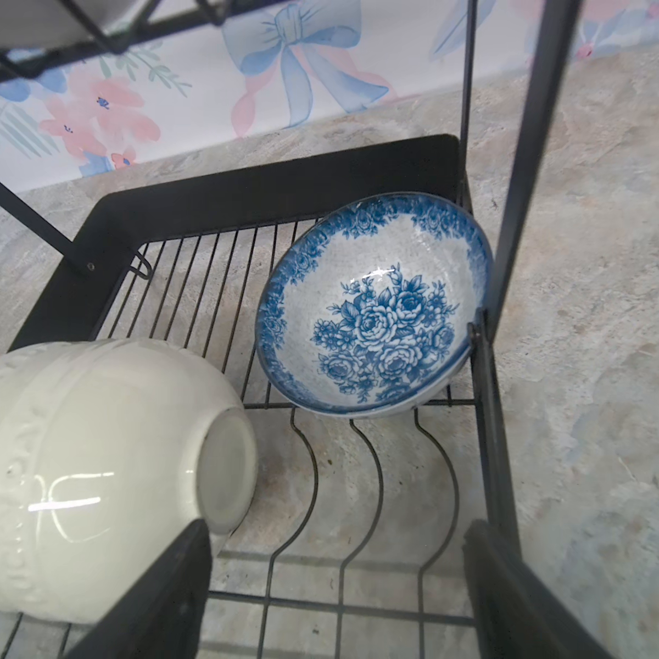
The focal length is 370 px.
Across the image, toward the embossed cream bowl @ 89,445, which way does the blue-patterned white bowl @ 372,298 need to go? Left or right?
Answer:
left
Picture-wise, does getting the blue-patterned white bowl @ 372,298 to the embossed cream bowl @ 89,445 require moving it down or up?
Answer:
down
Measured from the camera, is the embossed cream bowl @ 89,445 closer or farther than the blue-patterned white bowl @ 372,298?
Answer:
closer
